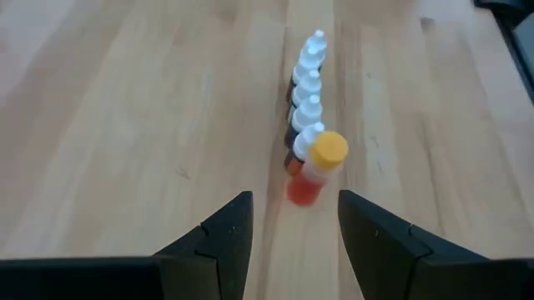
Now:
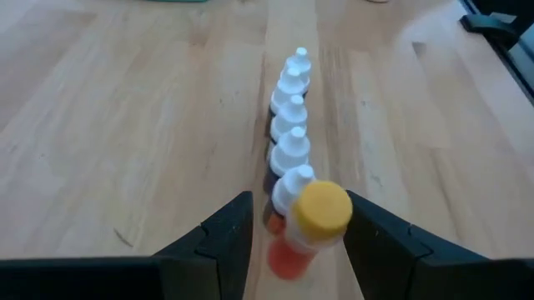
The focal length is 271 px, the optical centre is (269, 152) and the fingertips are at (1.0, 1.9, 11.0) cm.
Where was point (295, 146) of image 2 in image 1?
[312, 109]
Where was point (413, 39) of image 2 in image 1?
[422, 15]
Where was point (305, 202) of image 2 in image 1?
[318, 145]
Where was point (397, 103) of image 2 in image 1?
[398, 76]
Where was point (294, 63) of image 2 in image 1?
[313, 43]
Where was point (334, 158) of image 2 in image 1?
[340, 119]
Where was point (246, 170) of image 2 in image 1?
[271, 129]
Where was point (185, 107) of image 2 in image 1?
[221, 76]
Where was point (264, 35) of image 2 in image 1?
[285, 12]
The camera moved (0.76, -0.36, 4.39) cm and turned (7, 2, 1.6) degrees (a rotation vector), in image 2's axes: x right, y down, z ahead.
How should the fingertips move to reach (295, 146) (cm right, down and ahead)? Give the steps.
Match in image 1: (312, 109)
Lens distortion: small
With the camera's turn undone = (312, 109) rotated by (-7, -2, -1.6) degrees = (301, 142)
Disparity in x = 301 - 295 = 6 px, too small to triangulate
Depth by eye ≈ 11.8 cm
Right of the camera = (x - centre x) * depth / focal length = (295 - 269) * 11.8 / 271 = 1.1 cm
Down from the camera = (y - centre y) * depth / focal length = (146 - 152) * 11.8 / 271 = -0.3 cm
From the fingertips = (right, down, depth) - fingertips = (1.1, -0.3, 11.8) - (1.0, 1.9, 11.0) = (0.1, -2.2, 0.8) cm
Between the fingers? no
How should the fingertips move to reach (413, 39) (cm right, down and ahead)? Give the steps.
Match in image 1: (422, 15)
Lens distortion: small
With the camera's turn undone = (422, 15) rotated by (-7, -2, -1.6) degrees = (399, 53)
Disparity in x = 399 - 413 = -14 px
Pixels from centre = 399 - 269 = 130 px
Depth = (focal length * move right - pixels from centre * move ahead) / disparity = (271 * 0.76 - 130 * 4.39) / (-14) = (205.96 - 570.7) / (-14) = -364.74 / (-14) = 26.1 cm
Right of the camera ≈ 14.1 cm
Down from the camera ≈ -11.0 cm
From the fingertips = (right, down, depth) - fingertips = (14.1, -11.0, 26.1) - (1.0, 1.9, 11.0) = (13.1, -12.9, 15.1) cm
Between the fingers? no
